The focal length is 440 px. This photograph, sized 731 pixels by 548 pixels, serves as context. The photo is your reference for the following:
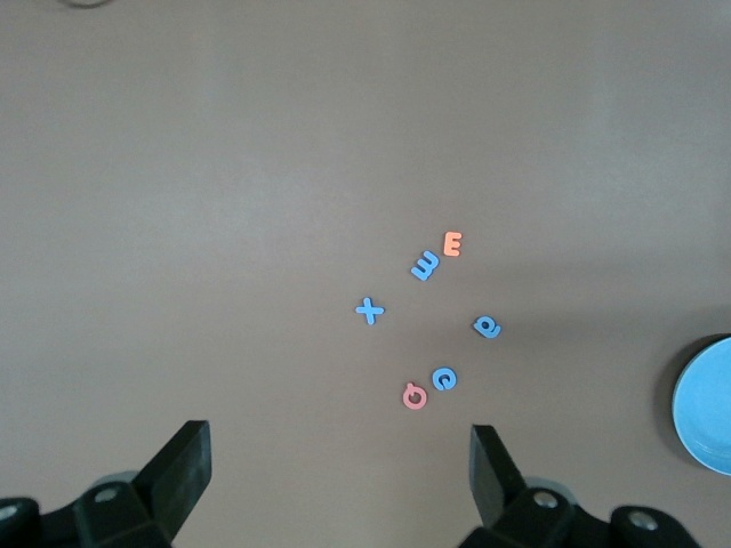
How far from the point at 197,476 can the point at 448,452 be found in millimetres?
555

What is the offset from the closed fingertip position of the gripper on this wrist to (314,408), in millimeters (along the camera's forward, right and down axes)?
(472, -68, 124)

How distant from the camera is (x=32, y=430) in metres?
0.66

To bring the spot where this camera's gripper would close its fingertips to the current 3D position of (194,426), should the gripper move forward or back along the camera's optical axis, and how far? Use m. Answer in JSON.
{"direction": "back", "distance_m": 0.022}

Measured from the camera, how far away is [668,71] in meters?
0.57

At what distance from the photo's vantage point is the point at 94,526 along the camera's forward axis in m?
0.09

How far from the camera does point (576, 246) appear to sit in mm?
599

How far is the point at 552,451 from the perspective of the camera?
2.058ft

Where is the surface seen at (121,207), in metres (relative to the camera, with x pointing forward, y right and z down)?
(0.620, -0.349, -0.101)

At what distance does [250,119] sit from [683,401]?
0.71 metres

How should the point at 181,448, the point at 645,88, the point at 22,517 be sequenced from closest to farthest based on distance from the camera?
1. the point at 22,517
2. the point at 181,448
3. the point at 645,88

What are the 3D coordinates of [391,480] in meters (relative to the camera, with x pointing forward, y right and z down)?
(0.642, 0.032, 0.293)

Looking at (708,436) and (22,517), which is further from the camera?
(708,436)

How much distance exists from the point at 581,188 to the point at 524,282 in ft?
0.48

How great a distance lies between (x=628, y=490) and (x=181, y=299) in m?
0.70

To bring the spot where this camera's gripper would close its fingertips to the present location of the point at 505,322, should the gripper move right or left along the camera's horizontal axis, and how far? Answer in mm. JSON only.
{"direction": "right", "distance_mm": 199}

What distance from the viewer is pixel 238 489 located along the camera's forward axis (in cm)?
65.4

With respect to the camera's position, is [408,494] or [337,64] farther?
[408,494]

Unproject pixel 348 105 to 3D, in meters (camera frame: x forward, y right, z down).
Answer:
(0.594, -0.027, -0.233)

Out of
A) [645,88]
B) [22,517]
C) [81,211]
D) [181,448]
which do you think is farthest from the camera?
[81,211]

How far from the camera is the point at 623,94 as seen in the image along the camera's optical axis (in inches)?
22.75

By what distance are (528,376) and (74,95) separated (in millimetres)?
742

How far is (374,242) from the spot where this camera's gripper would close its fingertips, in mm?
460

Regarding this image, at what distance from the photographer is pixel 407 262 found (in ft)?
2.00

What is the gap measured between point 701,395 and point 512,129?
1.476 feet

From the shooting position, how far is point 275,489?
0.65m
